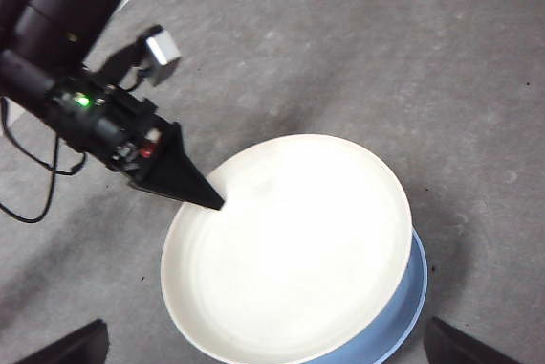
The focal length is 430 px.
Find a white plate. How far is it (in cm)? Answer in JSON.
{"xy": [287, 249], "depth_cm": 35.9}
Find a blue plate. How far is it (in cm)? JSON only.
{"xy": [402, 317], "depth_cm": 34.1}
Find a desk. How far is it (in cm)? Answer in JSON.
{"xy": [488, 124], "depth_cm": 43.7}
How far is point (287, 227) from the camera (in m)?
0.368
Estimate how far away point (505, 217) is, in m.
0.377
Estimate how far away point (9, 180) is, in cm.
67.5
